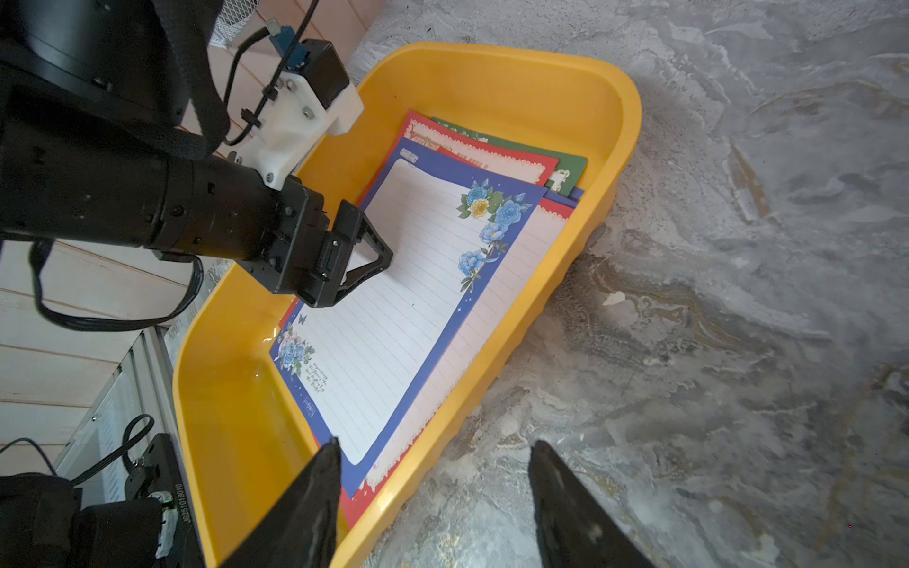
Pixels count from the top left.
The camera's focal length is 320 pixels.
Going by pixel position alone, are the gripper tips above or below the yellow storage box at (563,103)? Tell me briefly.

In the camera image, the gripper tips are below the yellow storage box at (563,103).

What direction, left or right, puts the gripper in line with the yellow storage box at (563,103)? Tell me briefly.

Looks like right.

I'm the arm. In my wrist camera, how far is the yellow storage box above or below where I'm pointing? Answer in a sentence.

Moving 9.2 cm up aligns it.

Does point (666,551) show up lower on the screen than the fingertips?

Yes.

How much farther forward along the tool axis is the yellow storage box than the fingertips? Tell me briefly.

Roughly 17.7 cm ahead of the tips.

